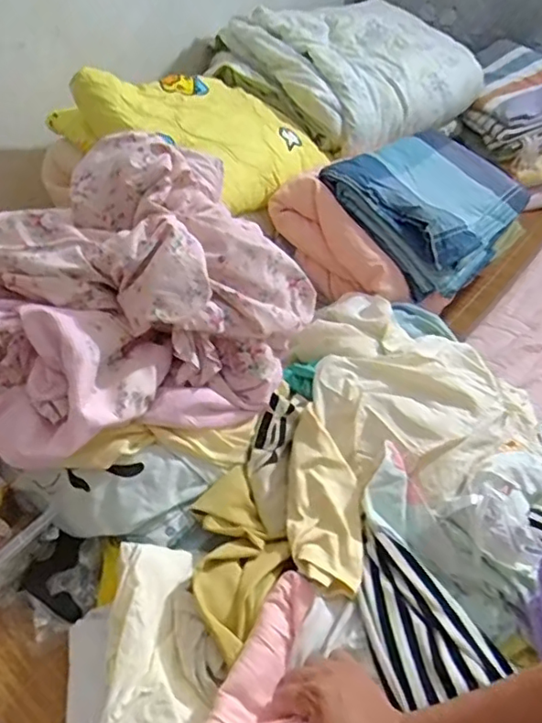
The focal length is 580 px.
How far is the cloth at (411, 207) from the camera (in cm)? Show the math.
Edge pixels: (344, 159), (452, 299)
Real size ≈ 31.2 cm
Apparent size = √((452 - 344)² + (299 - 159)²) = 177 px
Distance from the camera = focal length × real size / apparent size = 580 × 31.2 / 177 = 102.2 cm
